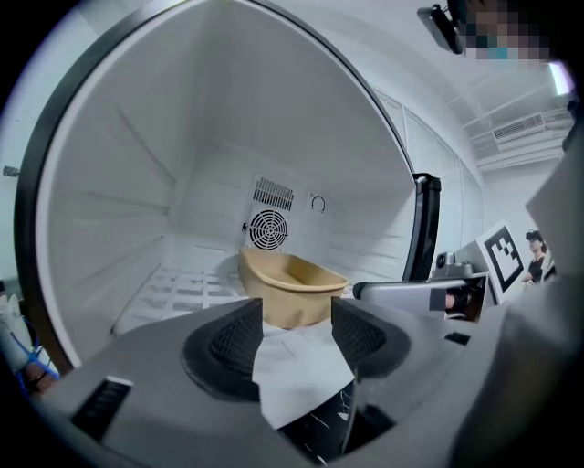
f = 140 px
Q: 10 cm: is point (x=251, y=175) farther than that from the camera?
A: Yes.
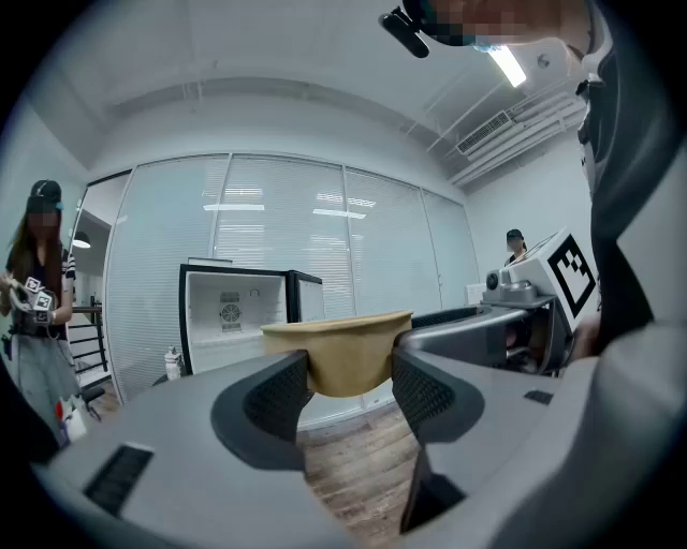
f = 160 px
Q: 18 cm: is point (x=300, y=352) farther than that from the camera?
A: No.
